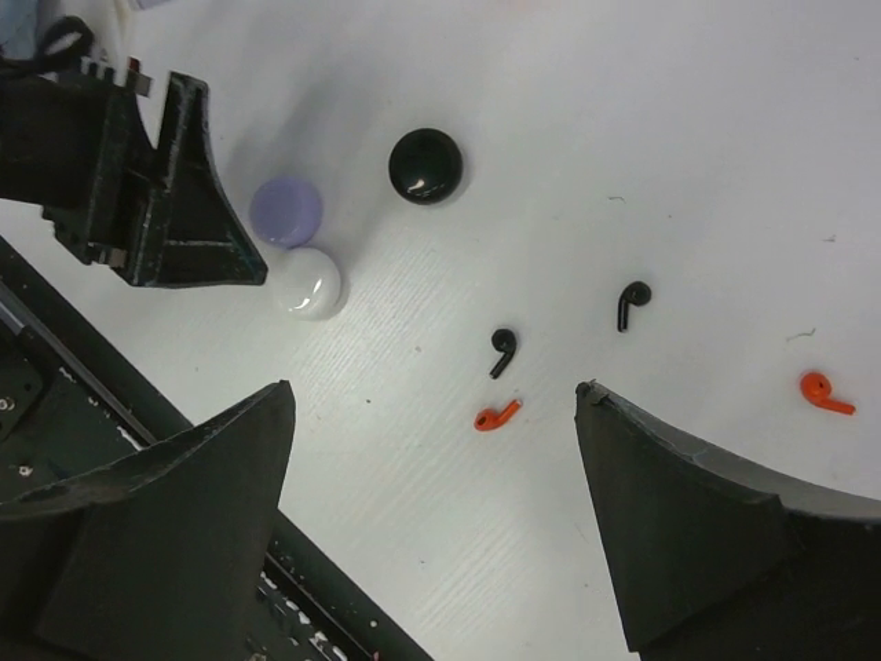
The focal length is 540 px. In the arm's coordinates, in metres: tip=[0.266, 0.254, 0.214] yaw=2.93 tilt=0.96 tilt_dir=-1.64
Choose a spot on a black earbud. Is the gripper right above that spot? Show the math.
Black earbud: pixel (638, 292)
Spot straight below the gripper: (494, 377)
Error right in the image ≈ 0.088 m
Error up in the image ≈ 0.052 m
Image right, in the arm's axes = (cos(yaw), sin(yaw)) = (cos(2.93), sin(2.93)) = (-0.978, 0.210)
Image up, in the arm's axes = (-sin(yaw), cos(yaw)) = (-0.210, -0.978)
Move = error right × image right + error up × image up = 0.088 × (-0.978, 0.210) + 0.052 × (-0.210, -0.978) = (-0.097, -0.032) m
Target = tip + move = (0.266, 0.254) + (-0.097, -0.032) = (0.169, 0.222) m
Distance to move = √((-0.097)² + (-0.032)²) = 0.102 m
Lined up (within 0.02 m)? 0.102 ≥ 0.02, so no
